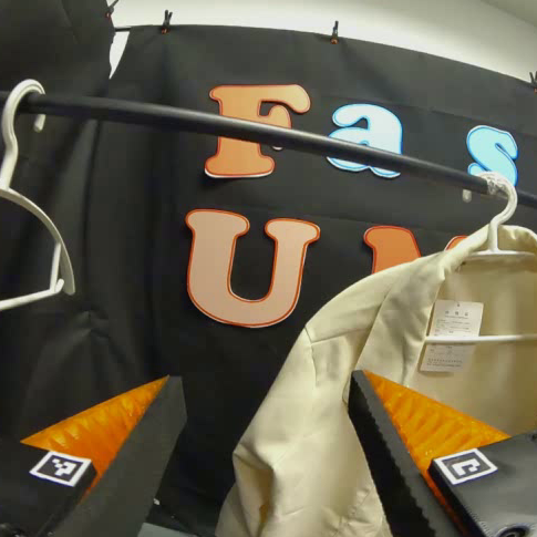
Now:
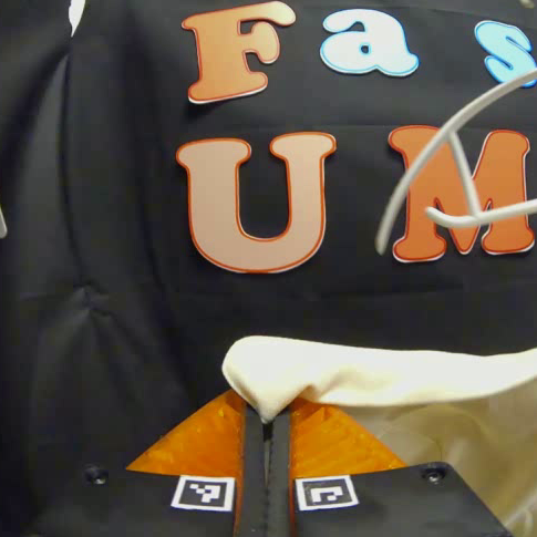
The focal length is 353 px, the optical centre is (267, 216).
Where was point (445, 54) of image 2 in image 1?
[434, 159]
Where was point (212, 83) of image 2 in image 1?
[226, 160]
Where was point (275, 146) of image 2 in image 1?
[269, 227]
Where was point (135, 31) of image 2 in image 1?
[167, 86]
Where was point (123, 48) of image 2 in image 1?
[154, 101]
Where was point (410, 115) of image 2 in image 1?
[389, 215]
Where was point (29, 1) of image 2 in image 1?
[78, 41]
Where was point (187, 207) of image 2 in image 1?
[188, 264]
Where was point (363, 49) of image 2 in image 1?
[362, 146]
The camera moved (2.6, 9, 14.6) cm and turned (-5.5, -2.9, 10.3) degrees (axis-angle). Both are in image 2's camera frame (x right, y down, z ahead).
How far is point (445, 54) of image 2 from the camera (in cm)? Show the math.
In image 1: (434, 159)
Lens distortion: too large to triangulate
Depth by eye ~ 67.4 cm
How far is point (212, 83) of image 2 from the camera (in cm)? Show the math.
In image 1: (226, 160)
Lens distortion: too large to triangulate
Depth by eye ~ 68.5 cm
